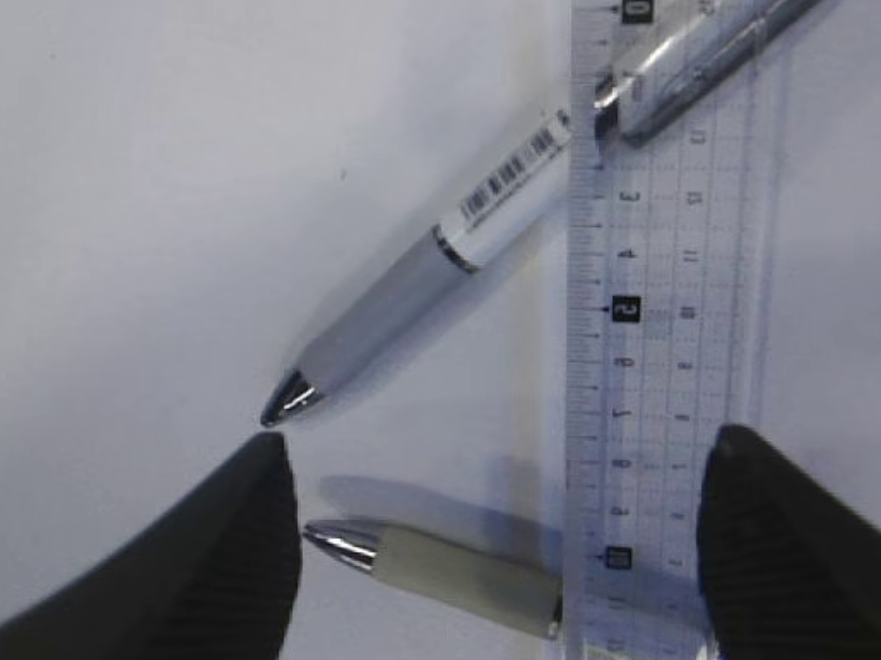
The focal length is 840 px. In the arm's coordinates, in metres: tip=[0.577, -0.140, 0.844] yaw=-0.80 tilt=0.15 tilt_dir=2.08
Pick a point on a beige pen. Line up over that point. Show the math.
Beige pen: at (464, 573)
Where the gripper would land: (522, 318)
Offset right in the picture ~ -0.010 m
Offset up in the picture ~ -0.053 m
Picture right, in the arm's axes = (cos(yaw), sin(yaw)) = (cos(-0.80), sin(-0.80)) = (0.697, -0.717)
Picture up, in the arm's axes = (-sin(yaw), cos(yaw)) = (0.717, 0.697)
Move = offset right * picture right + offset up * picture up = -0.010 * (0.697, -0.717) + (-0.053) * (0.717, 0.697) = (-0.045, -0.030) m
Target = tip + move = (0.577, -0.140) + (-0.045, -0.030) = (0.532, -0.170) m
Distance to move = sqrt((-0.045)**2 + (-0.030)**2) = 0.054 m
Lined up before moving (within 0.02 m)? 0.054 >= 0.02, so no
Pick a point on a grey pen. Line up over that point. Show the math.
Grey pen: at (430, 269)
Where the gripper would land: (522, 318)
Offset right in the picture ~ -0.016 m
Offset up in the picture ~ 0.012 m
Picture right, in the arm's axes = (cos(yaw), sin(yaw)) = (cos(-0.80), sin(-0.80)) = (0.697, -0.717)
Picture up, in the arm's axes = (-sin(yaw), cos(yaw)) = (0.717, 0.697)
Move = offset right * picture right + offset up * picture up = -0.016 * (0.697, -0.717) + 0.012 * (0.717, 0.697) = (-0.003, 0.020) m
Target = tip + move = (0.577, -0.140) + (-0.003, 0.020) = (0.574, -0.120) m
Distance to move = sqrt((-0.003)**2 + 0.020**2) = 0.02022 m
Lined up before moving (within 0.02 m)? 0.02022 >= 0.02, so no
